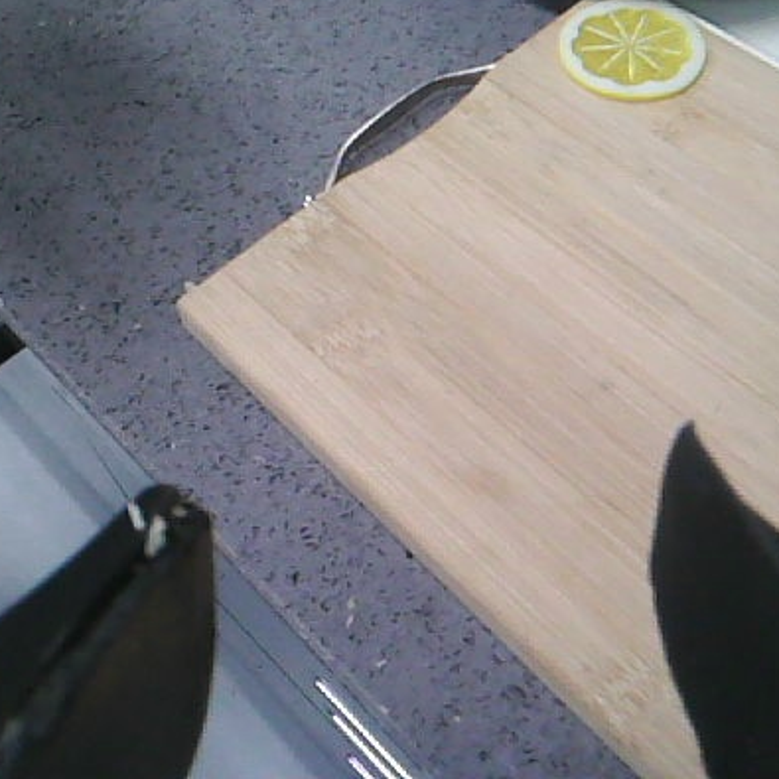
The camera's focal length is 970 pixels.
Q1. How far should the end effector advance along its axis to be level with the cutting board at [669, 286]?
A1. Something like 212 millimetres.

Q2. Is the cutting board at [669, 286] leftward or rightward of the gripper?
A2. Right, judging by the image.

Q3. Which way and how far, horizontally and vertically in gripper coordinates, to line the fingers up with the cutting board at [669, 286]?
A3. You'd move 85 millimetres right and 46 millimetres down.

